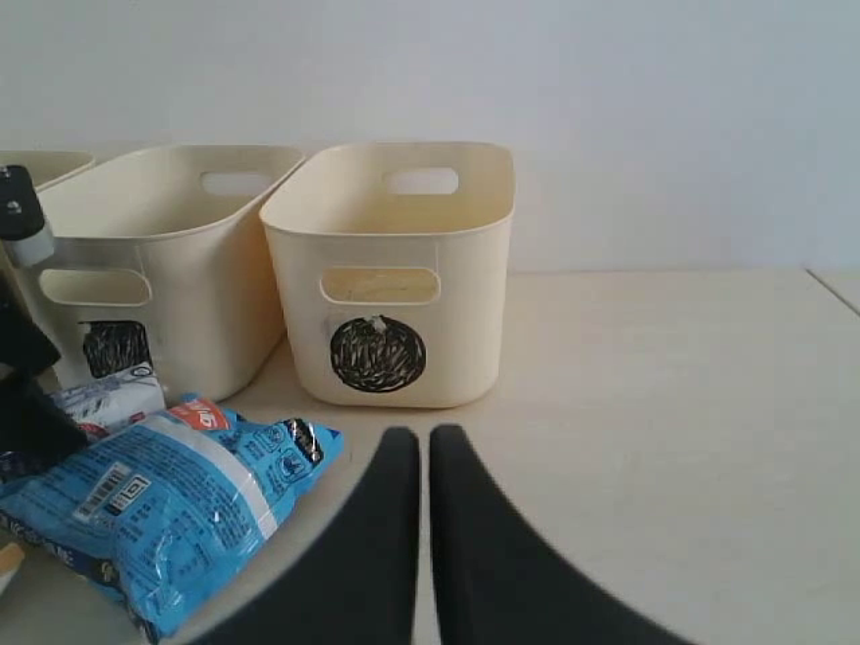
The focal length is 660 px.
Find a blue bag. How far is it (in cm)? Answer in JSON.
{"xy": [159, 511], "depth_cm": 33.0}
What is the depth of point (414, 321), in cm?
44.5
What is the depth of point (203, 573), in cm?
32.9
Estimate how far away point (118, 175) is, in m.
0.603
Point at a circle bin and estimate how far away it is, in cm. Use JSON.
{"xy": [390, 249], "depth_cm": 41.4}
